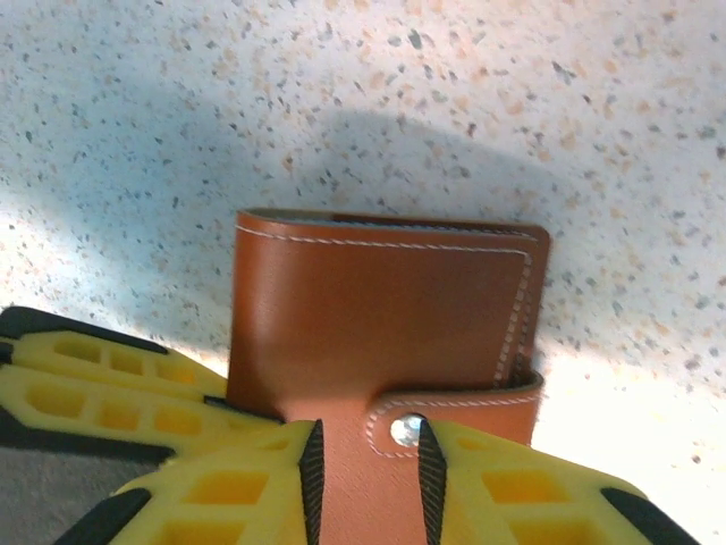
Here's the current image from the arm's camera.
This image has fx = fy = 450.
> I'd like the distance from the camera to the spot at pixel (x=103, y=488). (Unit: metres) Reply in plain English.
The image puts the spot at pixel (x=103, y=488) at a depth of 0.077 m.
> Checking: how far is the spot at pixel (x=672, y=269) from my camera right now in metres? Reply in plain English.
Relative to the camera, the spot at pixel (x=672, y=269) sits at a depth of 0.114 m.
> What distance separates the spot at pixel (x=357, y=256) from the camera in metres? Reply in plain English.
The scene depth at the spot at pixel (x=357, y=256) is 0.102 m.
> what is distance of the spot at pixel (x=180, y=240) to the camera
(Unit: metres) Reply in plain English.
In this image, the depth of the spot at pixel (x=180, y=240) is roughly 0.160 m.
